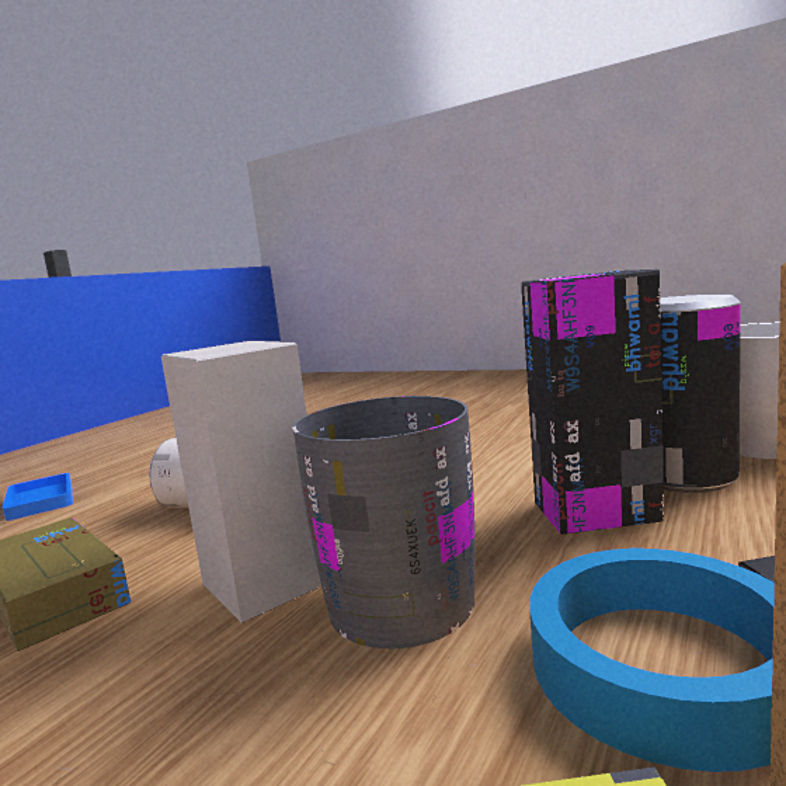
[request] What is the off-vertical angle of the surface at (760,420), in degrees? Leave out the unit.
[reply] 7
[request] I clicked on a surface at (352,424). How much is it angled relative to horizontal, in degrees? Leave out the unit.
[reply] 90
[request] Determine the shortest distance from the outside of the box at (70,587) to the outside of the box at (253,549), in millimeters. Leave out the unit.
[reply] 37
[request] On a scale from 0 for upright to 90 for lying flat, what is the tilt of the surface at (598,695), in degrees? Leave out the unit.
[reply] 0
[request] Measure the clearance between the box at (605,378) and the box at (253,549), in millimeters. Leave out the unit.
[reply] 134
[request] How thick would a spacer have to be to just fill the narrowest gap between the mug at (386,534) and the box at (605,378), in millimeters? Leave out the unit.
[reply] 69
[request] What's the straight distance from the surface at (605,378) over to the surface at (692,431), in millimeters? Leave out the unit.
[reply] 88
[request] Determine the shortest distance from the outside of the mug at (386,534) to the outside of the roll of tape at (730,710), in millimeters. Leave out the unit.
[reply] 31
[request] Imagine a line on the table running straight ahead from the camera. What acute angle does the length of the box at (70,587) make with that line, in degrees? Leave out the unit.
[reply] 42
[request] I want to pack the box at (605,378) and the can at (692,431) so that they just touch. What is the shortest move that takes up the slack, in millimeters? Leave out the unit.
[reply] 16
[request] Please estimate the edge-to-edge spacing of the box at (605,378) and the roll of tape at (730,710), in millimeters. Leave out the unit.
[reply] 68
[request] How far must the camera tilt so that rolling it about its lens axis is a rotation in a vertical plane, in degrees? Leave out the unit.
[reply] 11
